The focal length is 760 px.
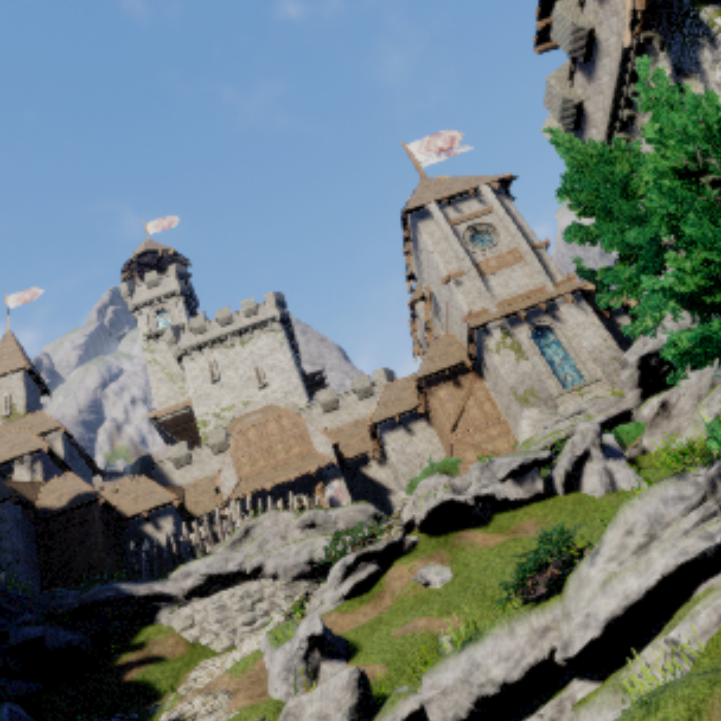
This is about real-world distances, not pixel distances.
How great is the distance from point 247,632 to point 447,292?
20.7 metres

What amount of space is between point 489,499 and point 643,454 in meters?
8.57

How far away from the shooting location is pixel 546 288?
40195mm

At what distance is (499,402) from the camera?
1589 inches

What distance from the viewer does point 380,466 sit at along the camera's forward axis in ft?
150

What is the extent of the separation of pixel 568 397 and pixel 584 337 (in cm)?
344

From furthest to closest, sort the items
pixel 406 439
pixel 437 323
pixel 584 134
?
pixel 437 323 → pixel 406 439 → pixel 584 134

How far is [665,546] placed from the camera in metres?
13.0

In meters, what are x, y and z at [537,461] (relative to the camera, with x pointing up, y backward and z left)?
(-3.19, -26.55, -6.01)

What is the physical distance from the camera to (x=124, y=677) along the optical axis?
28.4 m

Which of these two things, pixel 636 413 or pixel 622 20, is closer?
pixel 622 20

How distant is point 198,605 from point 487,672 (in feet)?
61.1

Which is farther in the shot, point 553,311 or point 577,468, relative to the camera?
point 553,311

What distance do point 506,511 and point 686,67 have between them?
49.9 feet

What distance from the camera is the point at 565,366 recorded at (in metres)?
38.2

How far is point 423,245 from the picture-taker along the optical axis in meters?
43.9

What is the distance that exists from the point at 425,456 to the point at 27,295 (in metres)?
37.4

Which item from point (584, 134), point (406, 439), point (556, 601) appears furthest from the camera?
point (406, 439)

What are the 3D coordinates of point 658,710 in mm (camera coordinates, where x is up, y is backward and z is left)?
(-3715, -8987, -3259)

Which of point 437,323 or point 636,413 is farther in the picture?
point 437,323

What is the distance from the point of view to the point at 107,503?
40144 millimetres

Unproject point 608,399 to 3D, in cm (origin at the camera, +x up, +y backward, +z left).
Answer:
(-147, -3409, -1095)

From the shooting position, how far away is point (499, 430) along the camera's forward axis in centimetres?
3969
